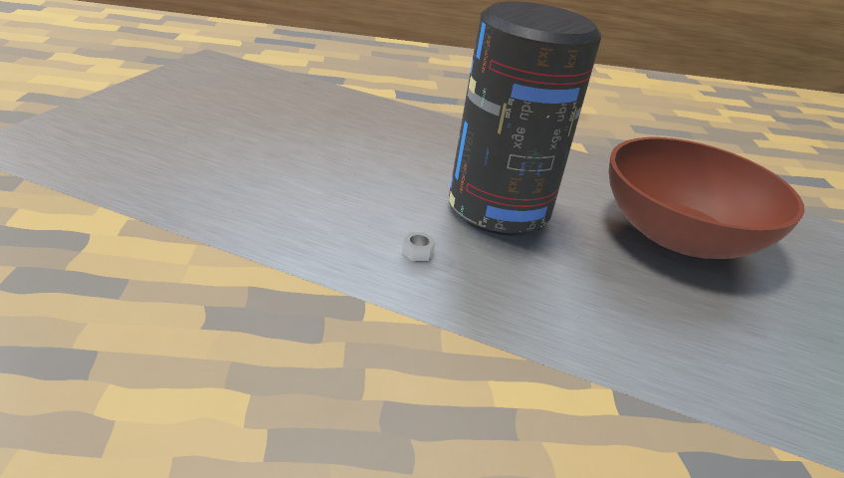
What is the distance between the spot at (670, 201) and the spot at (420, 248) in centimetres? 19.6
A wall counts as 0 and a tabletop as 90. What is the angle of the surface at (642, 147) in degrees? 10
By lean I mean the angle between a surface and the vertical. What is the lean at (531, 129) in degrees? 0
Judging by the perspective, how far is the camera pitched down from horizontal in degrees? 33
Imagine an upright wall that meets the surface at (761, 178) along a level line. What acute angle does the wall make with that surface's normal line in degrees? 80
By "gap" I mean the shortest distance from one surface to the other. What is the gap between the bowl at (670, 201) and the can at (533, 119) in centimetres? 2.9
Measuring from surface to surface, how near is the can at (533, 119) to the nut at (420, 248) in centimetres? 3.6
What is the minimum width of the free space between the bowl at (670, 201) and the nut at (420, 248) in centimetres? 11.7
